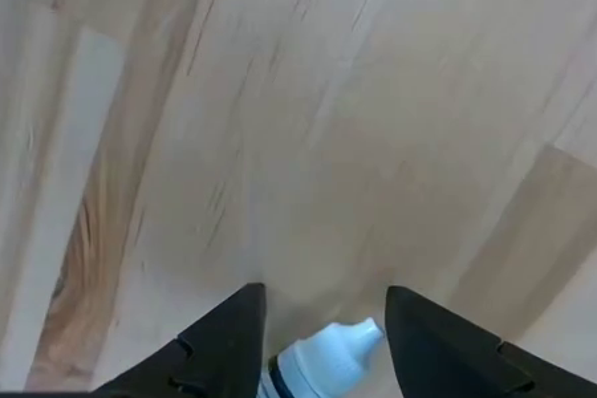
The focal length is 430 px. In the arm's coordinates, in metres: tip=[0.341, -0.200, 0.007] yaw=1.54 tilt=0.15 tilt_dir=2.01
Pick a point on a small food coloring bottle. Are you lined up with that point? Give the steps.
Small food coloring bottle: pixel (309, 381)
Going straight down, the gripper lands at: (329, 302)
Gap right in the picture ≈ -0.006 m
Gap up in the picture ≈ -0.019 m
Picture right, in the arm's axes = (cos(yaw), sin(yaw)) = (cos(1.54), sin(1.54)) = (0.031, 1.000)
Picture up, in the arm's axes = (-sin(yaw), cos(yaw)) = (-1.000, 0.031)
Move = gap right · picture right + gap up · picture up = -0.006 · (0.031, 1.000) + (-0.019) · (-1.000, 0.031) = (0.019, -0.007) m
Goal = tip + move = (0.341, -0.200) + (0.019, -0.007) = (0.360, -0.207) m
Distance to move = √(0.019² + (-0.007)²) = 0.02025 m
Lined up (within 0.02 m)? 0.02025 ≥ 0.02, so no
